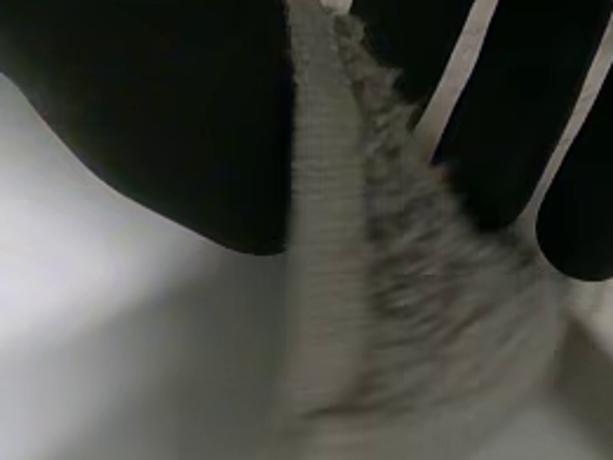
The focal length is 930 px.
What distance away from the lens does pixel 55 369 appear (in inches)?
6.67

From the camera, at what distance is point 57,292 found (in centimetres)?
17.9

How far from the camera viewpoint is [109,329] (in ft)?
0.580

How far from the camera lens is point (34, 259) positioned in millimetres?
182

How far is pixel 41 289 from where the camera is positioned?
0.586 ft
